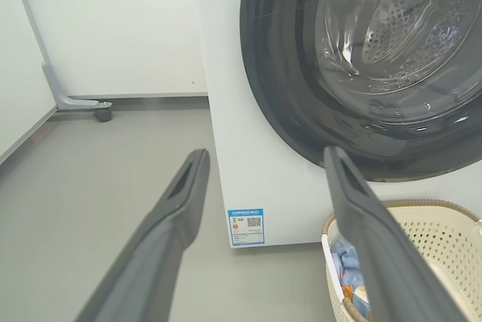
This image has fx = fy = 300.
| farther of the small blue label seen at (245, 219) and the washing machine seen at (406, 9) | small blue label |
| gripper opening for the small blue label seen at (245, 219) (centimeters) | 6.7 |
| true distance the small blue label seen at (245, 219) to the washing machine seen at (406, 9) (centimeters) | 45.0 |
